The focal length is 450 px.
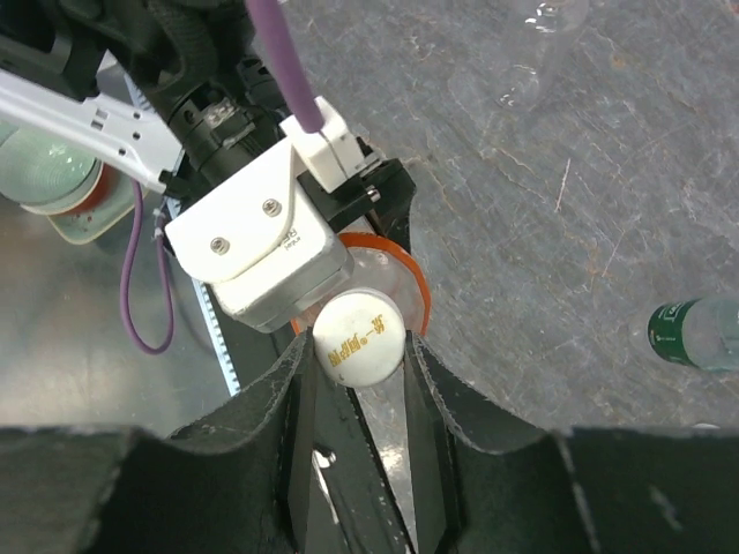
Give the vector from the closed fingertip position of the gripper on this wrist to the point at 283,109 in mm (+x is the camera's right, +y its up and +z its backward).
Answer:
(-37, 99, -59)

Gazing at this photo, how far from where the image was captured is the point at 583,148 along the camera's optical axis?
0.527m

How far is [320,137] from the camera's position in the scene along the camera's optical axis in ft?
0.400

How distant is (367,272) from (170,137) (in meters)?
0.294

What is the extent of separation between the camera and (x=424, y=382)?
0.326 feet

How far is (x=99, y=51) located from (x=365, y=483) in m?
0.454

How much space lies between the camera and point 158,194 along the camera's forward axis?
1.824 ft

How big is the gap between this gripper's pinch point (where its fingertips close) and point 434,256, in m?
0.386

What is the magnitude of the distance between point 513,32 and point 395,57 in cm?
14.4

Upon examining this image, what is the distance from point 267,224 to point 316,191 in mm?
19

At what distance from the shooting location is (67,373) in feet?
1.772

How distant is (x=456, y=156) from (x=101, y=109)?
369 mm

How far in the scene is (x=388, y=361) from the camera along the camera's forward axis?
13.8 cm

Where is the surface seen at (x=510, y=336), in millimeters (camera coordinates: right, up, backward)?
(160, -65, -502)

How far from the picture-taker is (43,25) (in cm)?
18.9

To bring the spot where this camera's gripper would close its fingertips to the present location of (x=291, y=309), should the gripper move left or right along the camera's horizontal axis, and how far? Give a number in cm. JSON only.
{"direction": "left", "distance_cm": 2.4}

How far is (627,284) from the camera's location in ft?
1.638

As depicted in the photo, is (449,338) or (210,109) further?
(449,338)

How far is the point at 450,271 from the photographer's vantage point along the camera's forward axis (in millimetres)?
520

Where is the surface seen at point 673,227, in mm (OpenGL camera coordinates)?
(345, 56, -504)

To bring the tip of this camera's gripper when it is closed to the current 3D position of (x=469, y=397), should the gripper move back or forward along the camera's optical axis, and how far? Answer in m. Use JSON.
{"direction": "back", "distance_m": 0.059}

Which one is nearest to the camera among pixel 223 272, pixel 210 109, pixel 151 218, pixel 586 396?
pixel 223 272

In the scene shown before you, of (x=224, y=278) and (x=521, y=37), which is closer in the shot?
(x=224, y=278)

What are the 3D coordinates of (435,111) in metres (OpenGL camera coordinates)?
(0.084, 0.204, -0.551)

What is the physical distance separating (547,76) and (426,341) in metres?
0.339

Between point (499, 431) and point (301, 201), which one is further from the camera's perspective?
point (301, 201)

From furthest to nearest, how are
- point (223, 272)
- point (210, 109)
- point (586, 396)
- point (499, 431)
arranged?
point (586, 396) > point (210, 109) > point (223, 272) > point (499, 431)
